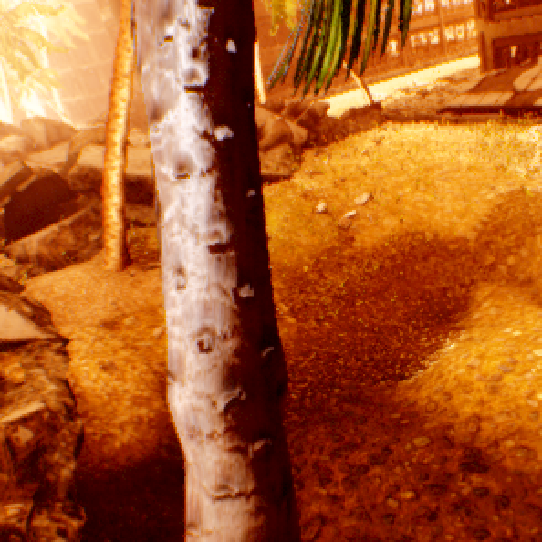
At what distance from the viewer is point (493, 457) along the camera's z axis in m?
8.59

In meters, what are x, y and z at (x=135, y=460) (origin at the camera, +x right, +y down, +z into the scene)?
(-2.04, 3.04, 9.67)

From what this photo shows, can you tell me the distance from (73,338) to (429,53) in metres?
48.2

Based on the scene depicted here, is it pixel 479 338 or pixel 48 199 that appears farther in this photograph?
pixel 48 199

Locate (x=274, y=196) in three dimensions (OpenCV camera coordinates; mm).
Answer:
(241, -1936, 16126)

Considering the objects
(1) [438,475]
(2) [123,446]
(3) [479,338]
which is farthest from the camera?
(3) [479,338]

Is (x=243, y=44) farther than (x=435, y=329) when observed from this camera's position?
No

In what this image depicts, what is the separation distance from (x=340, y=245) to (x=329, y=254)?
1.47 ft

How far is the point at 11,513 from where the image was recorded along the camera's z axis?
7772 millimetres

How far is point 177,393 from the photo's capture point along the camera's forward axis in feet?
5.67

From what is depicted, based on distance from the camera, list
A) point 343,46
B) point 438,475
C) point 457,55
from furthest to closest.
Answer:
point 457,55 > point 438,475 > point 343,46

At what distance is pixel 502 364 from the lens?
10.7 m

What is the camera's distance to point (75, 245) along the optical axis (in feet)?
47.5

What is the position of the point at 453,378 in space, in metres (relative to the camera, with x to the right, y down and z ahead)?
(3.58, 2.12, 10.83)

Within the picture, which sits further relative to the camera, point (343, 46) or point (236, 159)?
point (343, 46)

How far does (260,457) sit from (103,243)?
13548mm

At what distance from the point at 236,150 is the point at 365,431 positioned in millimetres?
9237

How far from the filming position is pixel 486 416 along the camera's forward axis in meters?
9.57

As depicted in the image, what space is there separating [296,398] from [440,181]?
8.20 meters

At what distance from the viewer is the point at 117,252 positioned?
13.1 m

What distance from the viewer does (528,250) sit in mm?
13496

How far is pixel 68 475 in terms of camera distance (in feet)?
29.2

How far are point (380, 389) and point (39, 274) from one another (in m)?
7.84
